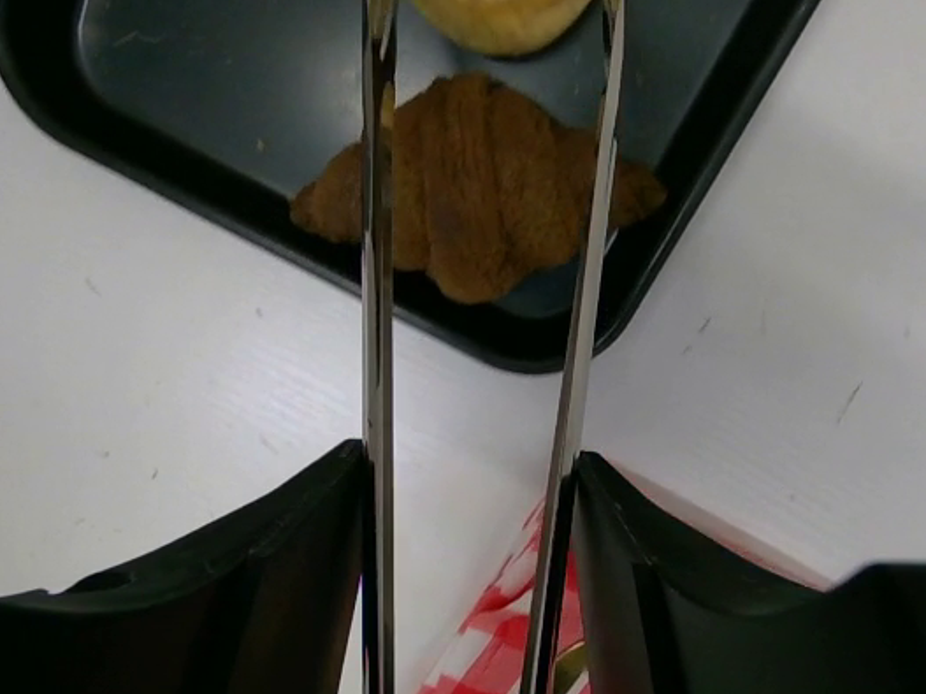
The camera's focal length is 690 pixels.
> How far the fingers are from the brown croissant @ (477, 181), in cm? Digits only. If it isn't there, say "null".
9.1
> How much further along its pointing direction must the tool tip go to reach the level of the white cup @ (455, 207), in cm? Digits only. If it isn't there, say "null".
null
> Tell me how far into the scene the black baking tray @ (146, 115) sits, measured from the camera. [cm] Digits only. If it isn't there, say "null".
25.2
